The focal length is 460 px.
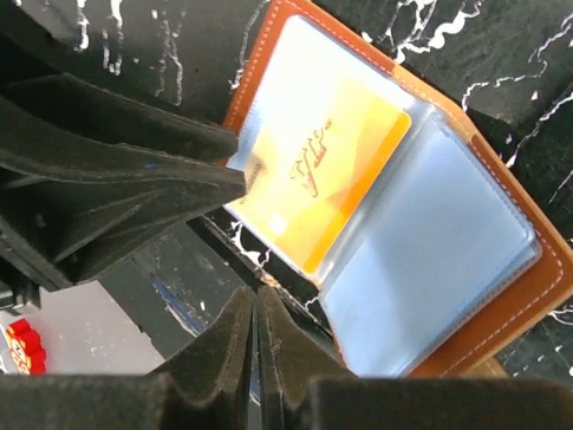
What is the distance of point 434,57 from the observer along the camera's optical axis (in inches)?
6.52

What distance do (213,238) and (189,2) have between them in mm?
125

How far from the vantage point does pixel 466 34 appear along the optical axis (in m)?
0.16

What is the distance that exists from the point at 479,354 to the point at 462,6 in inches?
4.34

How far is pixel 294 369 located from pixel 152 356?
29.9cm

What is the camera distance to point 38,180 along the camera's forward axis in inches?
5.36

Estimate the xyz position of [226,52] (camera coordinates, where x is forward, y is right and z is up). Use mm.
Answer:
(219, -28, 76)

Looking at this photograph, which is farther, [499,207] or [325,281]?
[325,281]

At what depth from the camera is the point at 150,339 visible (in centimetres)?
34.2

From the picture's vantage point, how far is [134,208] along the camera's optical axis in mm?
168

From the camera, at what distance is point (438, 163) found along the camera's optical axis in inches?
6.16

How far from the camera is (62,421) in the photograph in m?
0.03

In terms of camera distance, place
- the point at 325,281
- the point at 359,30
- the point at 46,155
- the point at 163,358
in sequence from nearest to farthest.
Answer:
the point at 46,155 → the point at 359,30 → the point at 325,281 → the point at 163,358

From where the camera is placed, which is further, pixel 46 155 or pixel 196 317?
pixel 196 317

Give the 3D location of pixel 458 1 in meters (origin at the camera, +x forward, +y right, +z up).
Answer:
(0.156, 0.056, 0.069)

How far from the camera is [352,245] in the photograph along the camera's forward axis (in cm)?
19.2

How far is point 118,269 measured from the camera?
0.34 metres

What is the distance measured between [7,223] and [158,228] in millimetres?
63

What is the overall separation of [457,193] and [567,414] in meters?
0.12

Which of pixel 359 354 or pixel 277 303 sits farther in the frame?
pixel 359 354

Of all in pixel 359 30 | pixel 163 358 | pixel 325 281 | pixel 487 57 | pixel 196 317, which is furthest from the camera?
pixel 163 358

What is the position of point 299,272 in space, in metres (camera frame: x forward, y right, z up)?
(0.218, 0.006, -0.027)

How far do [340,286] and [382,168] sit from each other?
0.175 feet
